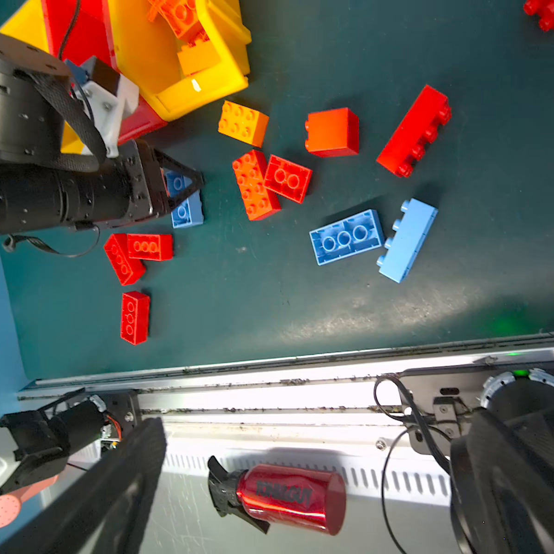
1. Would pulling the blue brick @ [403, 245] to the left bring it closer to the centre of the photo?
Yes
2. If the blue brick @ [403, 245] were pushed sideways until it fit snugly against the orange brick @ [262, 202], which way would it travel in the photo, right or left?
Left
